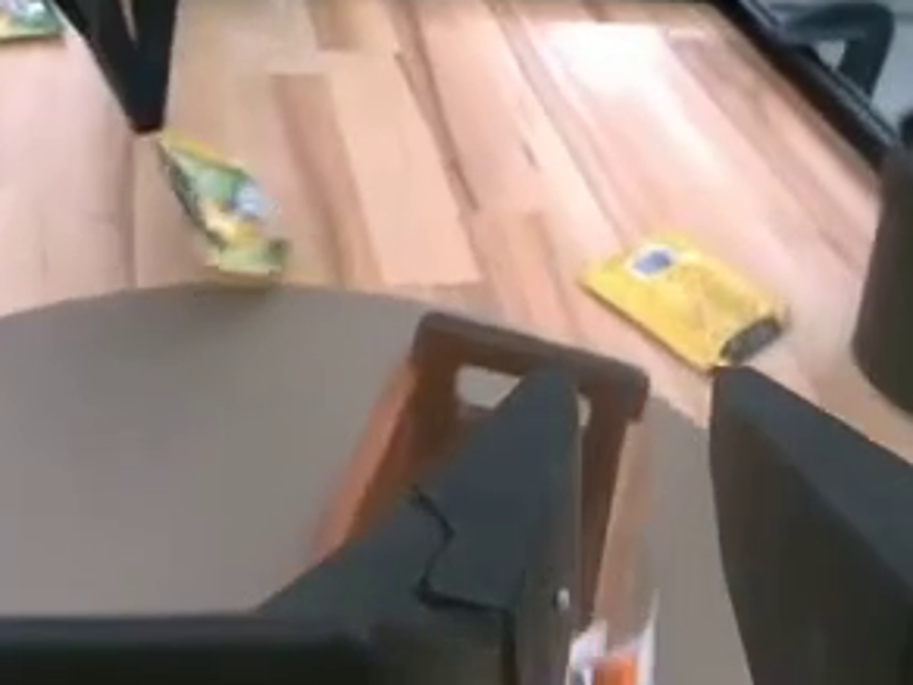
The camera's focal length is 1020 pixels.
Question: Quick one: depth of the yellow tea packet at (664, 279) (mm)? A rough figure will do. Spell it out.
Answer: four hundred thirty-eight millimetres

Question: Would a 33 millimetres slot accommodate the yellow tea packet at (664, 279) widthwise?
Answer: no

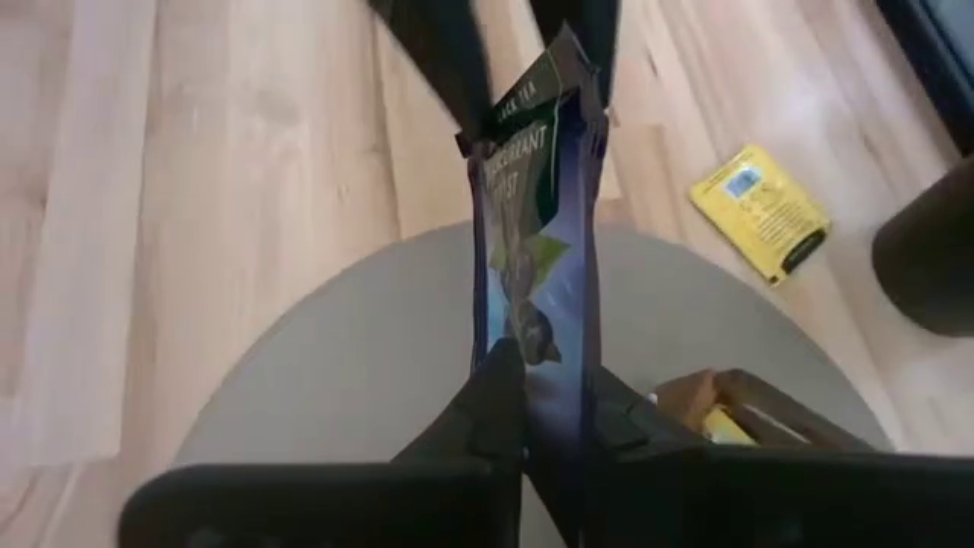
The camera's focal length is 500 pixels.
Question: Quick one: depth of the dark blue tea packet at (536, 157) (mm)? A rough figure will do. Spell it out.
Answer: ninety-four millimetres

Question: Would a 110 millimetres slot accommodate the yellow packet at (749, 198) widthwise?
Answer: yes

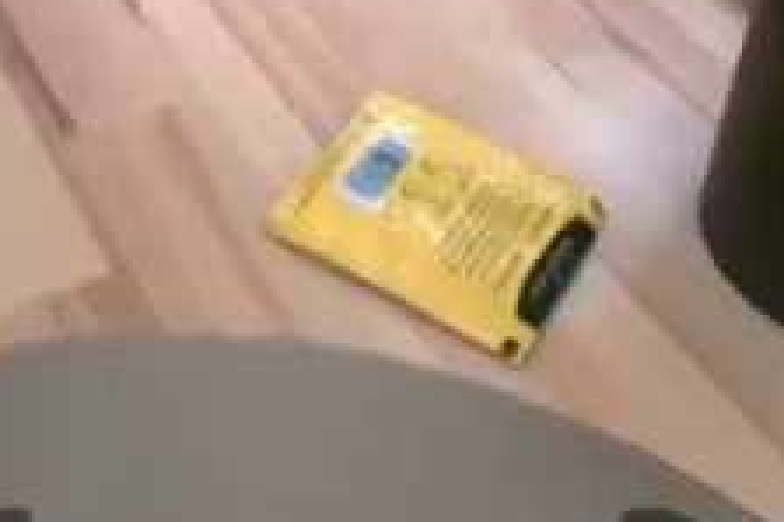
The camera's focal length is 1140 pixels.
Question: Quick one: depth of the yellow packet at (460, 229) (mm)? A rough figure will do. Spell it out.
Answer: two hundred ninety-seven millimetres

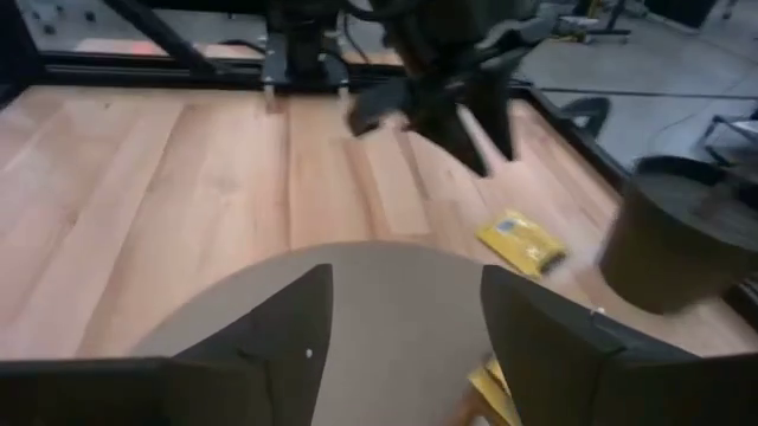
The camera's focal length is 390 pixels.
Question: Quick one: depth of the plant pot at (680, 253) (mm)? A rough figure will do. Spell it out.
Answer: two hundred seventy-eight millimetres

